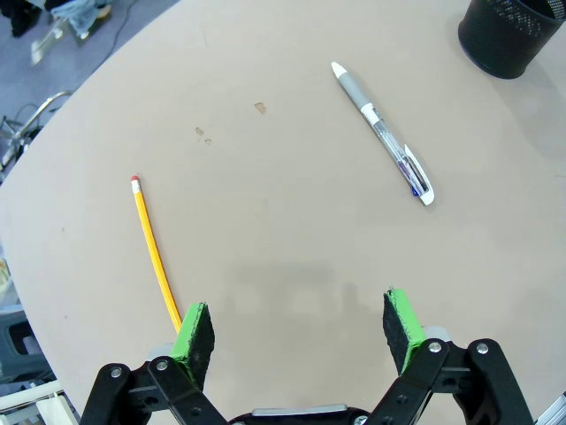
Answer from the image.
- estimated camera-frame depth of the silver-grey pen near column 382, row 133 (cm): 24.1
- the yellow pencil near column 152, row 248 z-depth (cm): 26.3
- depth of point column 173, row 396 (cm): 8.2
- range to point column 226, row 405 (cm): 24.8
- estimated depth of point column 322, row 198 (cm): 25.0
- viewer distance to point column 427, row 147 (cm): 24.0
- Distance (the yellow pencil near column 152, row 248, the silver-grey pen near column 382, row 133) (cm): 21.7
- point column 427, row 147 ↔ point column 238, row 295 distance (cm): 19.7
